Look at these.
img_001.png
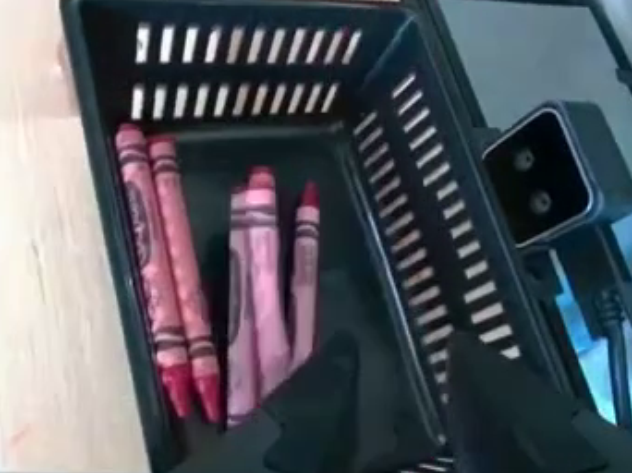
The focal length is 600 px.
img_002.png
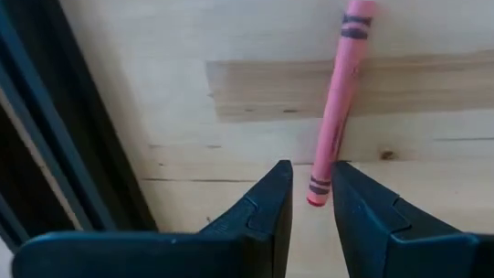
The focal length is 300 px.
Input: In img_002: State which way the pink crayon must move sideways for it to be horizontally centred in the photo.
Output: left
